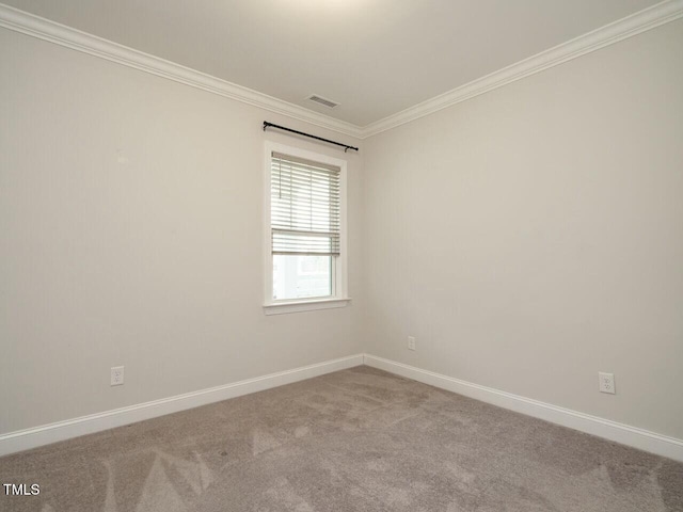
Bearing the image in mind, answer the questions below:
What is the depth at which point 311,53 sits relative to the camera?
2.78m

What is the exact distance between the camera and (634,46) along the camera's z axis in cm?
241

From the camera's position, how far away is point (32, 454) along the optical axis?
7.33 ft

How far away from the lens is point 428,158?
3.64 m

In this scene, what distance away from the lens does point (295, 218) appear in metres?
3.76

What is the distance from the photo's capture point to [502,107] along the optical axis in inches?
121

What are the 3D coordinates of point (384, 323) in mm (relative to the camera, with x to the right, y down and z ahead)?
(473, 742, 4070)

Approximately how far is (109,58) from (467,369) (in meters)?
3.73

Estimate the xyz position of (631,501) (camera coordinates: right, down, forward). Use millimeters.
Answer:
(1406, 1194, 1805)

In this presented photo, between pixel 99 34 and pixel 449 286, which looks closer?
pixel 99 34

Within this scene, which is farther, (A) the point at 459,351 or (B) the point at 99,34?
(A) the point at 459,351

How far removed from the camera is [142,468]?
209cm

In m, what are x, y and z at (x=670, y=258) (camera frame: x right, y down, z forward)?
(2.00, 0.02, 2.26)

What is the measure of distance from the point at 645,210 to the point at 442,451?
6.51 ft

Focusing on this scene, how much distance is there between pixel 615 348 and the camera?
2.47 meters

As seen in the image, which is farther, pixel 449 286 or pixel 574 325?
pixel 449 286

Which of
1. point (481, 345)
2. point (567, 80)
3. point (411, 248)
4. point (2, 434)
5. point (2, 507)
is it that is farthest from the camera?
point (411, 248)

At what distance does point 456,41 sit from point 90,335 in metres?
3.28

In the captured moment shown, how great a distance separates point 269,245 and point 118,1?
2017 mm

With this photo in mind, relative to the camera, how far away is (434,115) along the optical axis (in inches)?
141

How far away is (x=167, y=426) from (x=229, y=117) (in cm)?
252

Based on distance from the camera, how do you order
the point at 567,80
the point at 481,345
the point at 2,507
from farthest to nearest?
1. the point at 481,345
2. the point at 567,80
3. the point at 2,507

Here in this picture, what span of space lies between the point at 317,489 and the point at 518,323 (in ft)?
6.41
